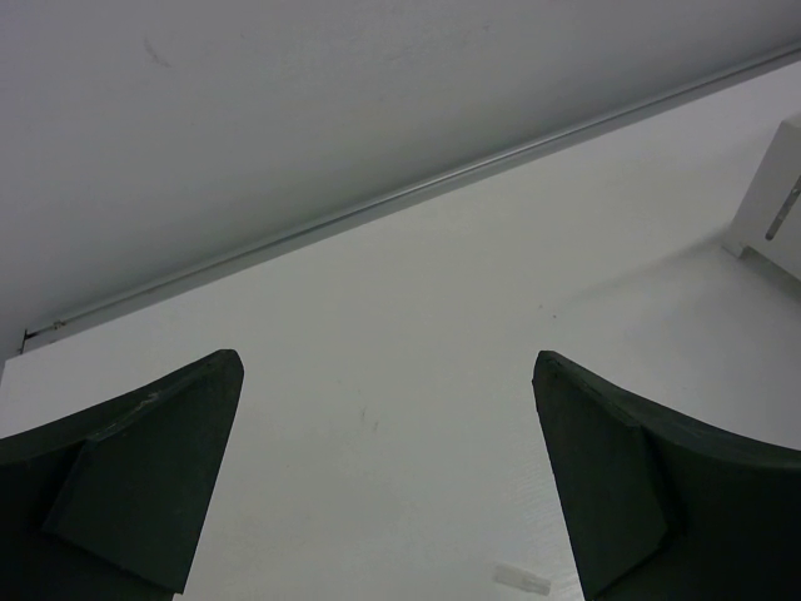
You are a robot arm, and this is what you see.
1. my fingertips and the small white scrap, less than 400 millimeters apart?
Yes
